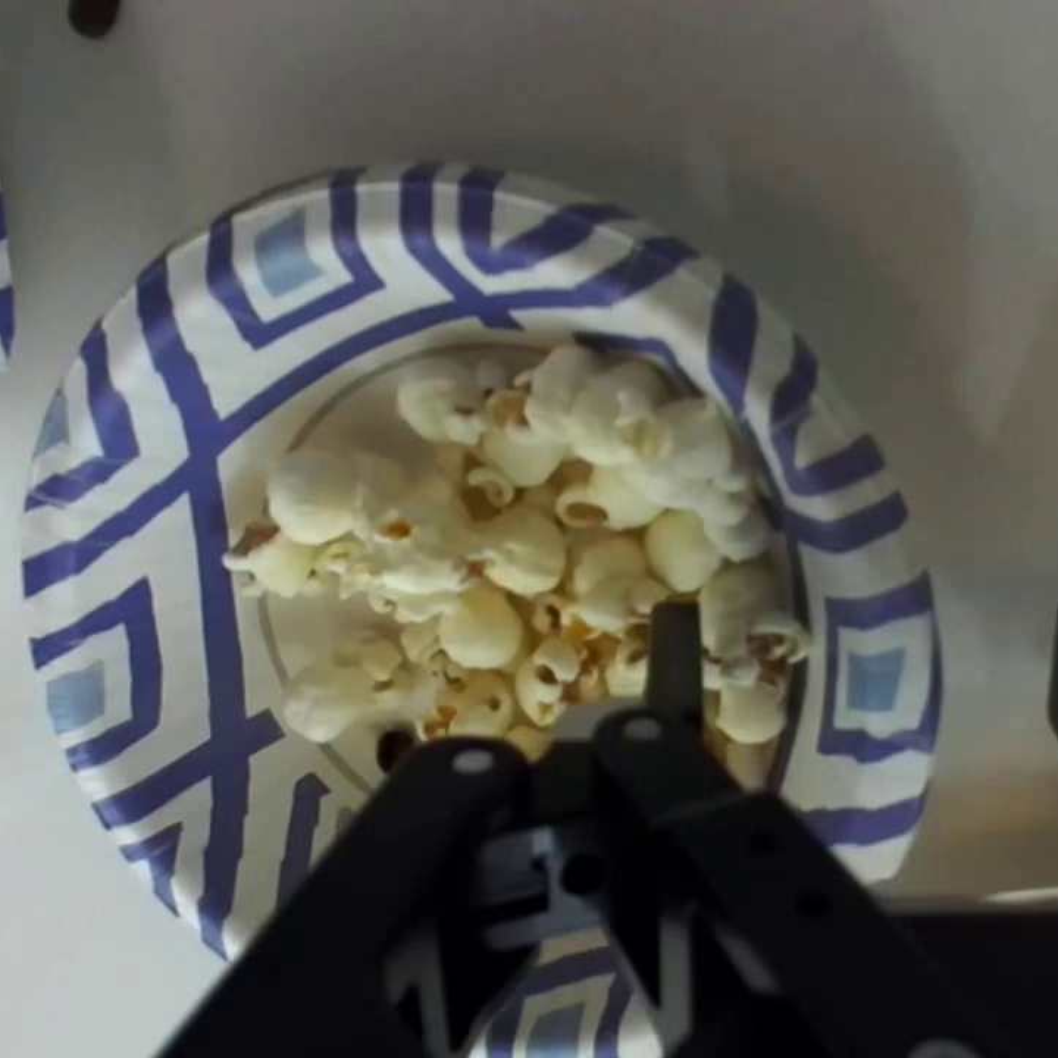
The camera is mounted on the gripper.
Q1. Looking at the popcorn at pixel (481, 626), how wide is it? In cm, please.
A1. About 1.4cm across.

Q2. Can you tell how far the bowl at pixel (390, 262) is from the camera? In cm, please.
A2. Around 15.0cm.

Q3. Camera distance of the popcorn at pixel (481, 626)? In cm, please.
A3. 18.3cm or so.

